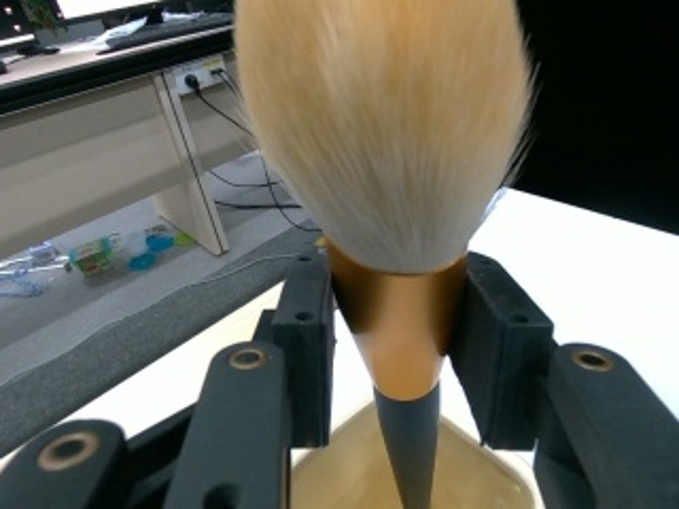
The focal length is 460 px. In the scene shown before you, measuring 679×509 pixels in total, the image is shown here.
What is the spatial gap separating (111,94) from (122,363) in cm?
78.2

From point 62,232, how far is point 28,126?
0.318 metres

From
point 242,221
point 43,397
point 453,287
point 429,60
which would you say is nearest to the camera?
point 429,60

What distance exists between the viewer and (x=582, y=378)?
0.206 feet

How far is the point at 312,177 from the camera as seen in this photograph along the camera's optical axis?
7.3 centimetres

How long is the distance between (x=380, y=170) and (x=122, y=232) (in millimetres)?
2141

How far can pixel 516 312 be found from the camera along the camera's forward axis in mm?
77

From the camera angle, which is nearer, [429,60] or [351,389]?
[429,60]

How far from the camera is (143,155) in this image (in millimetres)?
1464

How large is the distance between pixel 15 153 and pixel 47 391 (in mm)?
660

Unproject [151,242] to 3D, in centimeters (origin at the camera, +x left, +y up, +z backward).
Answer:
(75.6, 4.7, -188.1)

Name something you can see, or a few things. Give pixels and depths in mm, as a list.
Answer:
- cup (355,474): 205 mm

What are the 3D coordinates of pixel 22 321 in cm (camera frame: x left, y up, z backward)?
(108.7, -22.9, -160.6)

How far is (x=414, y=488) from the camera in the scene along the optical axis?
135 millimetres

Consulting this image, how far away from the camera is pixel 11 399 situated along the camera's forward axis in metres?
1.310

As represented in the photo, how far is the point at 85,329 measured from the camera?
1523 mm

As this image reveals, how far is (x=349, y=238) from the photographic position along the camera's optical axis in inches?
3.16

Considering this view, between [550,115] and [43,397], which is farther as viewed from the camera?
[43,397]
